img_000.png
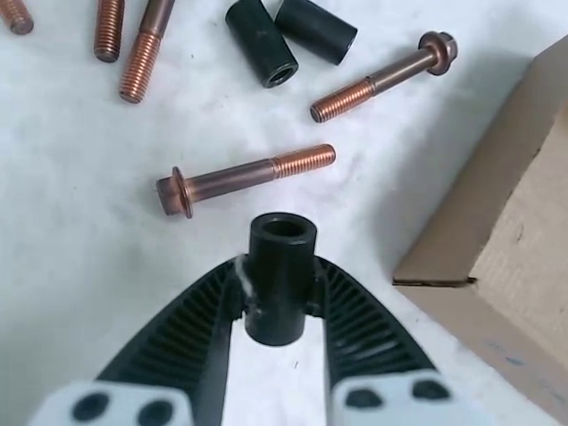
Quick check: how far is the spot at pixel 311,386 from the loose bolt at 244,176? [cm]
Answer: 9 centimeters
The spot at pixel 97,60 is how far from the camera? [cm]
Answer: 17 centimeters
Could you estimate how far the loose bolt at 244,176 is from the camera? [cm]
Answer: 16 centimeters
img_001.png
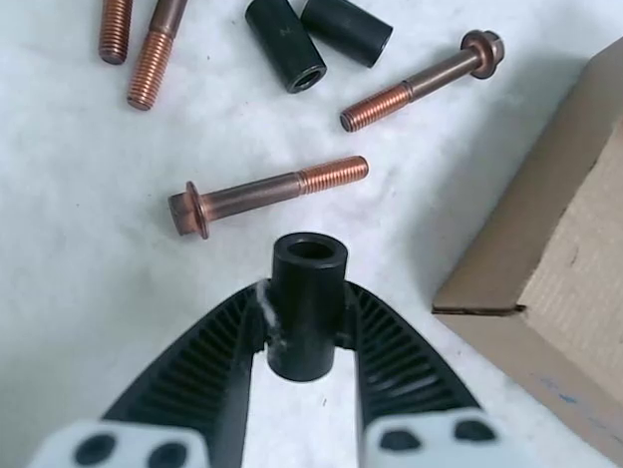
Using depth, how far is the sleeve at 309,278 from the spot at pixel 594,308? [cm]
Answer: 15 centimeters
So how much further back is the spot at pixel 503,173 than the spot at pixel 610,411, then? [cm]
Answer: 6 centimeters
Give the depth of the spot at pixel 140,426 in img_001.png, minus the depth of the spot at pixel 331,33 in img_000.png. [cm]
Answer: -9 centimeters
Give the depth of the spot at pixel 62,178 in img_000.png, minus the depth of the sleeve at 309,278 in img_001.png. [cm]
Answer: 5 centimeters
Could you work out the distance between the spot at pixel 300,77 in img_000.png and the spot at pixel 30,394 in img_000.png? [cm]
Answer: 17 centimeters
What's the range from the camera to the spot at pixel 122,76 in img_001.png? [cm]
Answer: 17 centimeters
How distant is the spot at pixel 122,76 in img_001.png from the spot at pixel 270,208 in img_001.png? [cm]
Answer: 7 centimeters
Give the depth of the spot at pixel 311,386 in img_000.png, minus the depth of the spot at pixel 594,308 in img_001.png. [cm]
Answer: -3 centimeters
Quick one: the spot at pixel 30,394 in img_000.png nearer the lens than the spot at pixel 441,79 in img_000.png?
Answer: yes
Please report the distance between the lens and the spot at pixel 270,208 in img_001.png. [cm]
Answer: 17 centimeters
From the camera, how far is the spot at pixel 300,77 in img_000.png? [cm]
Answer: 19 centimeters
